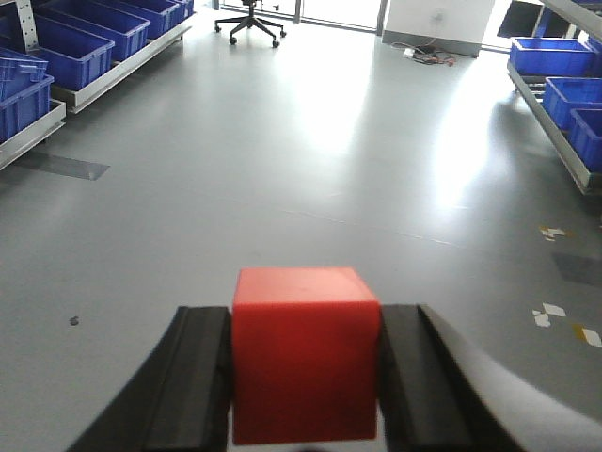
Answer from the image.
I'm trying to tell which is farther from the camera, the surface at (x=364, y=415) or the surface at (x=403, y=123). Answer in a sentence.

The surface at (x=403, y=123) is the farther one.

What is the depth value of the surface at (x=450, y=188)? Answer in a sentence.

It's about 2.23 metres away.

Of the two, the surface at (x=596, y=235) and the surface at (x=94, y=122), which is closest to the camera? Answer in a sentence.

The surface at (x=596, y=235) is nearer.

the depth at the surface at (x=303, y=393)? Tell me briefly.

About 0.11 metres.

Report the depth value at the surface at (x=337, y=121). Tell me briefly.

Roughly 2.76 metres.

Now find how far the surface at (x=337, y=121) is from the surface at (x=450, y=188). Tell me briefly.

0.84 metres or so.

